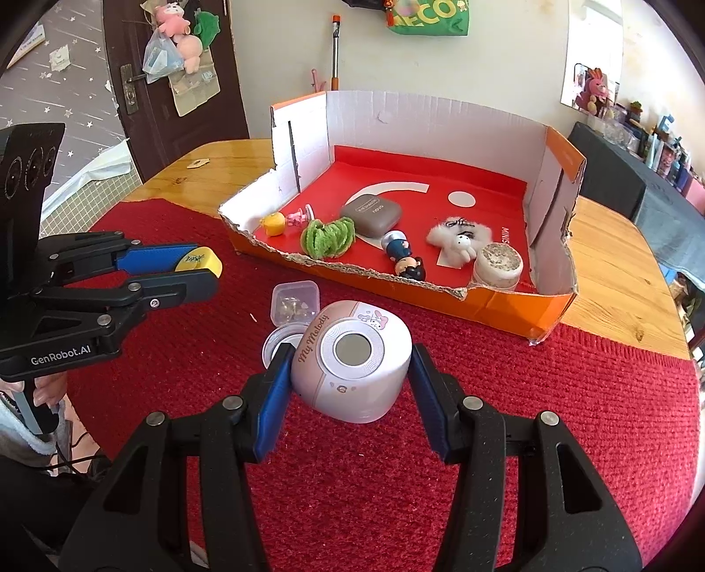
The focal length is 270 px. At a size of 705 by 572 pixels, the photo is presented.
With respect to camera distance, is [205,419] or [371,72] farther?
[371,72]

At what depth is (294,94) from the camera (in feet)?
3.46

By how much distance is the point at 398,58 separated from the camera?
832 mm

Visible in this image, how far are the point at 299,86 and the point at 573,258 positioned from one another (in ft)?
4.29

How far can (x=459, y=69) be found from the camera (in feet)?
2.64

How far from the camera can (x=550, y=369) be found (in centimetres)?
14.9

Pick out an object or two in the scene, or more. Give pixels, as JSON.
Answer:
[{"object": "small clear square box", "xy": [295, 302]}, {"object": "round clear lid", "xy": [278, 346]}, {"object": "red mat", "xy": [573, 418]}]

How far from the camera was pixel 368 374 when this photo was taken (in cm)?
9.2

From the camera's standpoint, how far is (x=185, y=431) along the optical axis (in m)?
0.06

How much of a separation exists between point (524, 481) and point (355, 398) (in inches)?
2.52

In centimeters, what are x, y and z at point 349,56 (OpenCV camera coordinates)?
(1.2, -98.9, 84.2)

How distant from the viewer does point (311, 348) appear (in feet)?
0.32

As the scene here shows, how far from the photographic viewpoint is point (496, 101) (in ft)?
2.71

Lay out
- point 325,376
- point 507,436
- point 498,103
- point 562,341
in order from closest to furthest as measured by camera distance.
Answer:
point 507,436 < point 325,376 < point 562,341 < point 498,103

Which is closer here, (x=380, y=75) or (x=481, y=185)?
(x=481, y=185)

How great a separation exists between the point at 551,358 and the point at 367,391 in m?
0.16

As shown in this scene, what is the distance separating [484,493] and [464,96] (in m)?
1.31

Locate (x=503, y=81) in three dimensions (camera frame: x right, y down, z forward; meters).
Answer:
(0.657, -0.871, 0.748)
